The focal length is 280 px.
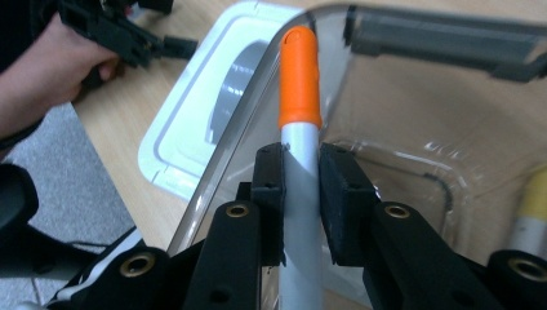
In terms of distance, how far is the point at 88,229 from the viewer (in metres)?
0.99

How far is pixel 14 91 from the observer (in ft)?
0.92

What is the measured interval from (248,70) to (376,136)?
129 mm

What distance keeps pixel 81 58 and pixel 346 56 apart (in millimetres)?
273

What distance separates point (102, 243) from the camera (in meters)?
0.96

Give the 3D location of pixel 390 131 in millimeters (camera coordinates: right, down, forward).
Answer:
(105, -21, 252)

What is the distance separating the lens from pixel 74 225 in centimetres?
101.3

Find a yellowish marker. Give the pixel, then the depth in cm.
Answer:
(533,216), 19.3 cm

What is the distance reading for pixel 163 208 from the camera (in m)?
0.27

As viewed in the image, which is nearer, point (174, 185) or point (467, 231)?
point (467, 231)

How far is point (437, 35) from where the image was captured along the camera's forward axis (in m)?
0.14

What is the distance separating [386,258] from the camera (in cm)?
6.2

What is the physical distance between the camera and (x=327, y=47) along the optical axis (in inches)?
6.47

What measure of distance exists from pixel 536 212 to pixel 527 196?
0.01m

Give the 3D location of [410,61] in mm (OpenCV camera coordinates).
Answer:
(79, -54, 161)

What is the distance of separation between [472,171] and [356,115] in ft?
0.34

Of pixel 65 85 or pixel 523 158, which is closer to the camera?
pixel 523 158

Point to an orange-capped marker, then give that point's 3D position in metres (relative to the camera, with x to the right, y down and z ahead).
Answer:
(299, 78), at (0.010, -0.029, 0.107)

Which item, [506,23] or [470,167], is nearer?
[506,23]
